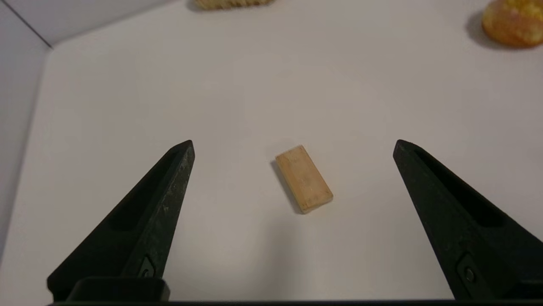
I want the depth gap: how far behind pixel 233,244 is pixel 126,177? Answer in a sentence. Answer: It's 56 millimetres deeper.
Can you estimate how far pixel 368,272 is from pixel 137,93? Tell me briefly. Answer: Roughly 339 millimetres in a straight line.
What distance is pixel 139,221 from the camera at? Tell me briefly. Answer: Roughly 75 millimetres from the viewpoint.
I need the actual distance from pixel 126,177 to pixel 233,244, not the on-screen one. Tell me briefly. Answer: Around 149 millimetres, point to point.
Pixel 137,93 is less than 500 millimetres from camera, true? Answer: yes
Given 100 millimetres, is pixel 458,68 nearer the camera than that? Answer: no
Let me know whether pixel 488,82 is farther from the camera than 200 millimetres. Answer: yes
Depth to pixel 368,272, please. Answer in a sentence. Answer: It's roughly 218 millimetres from the lens.
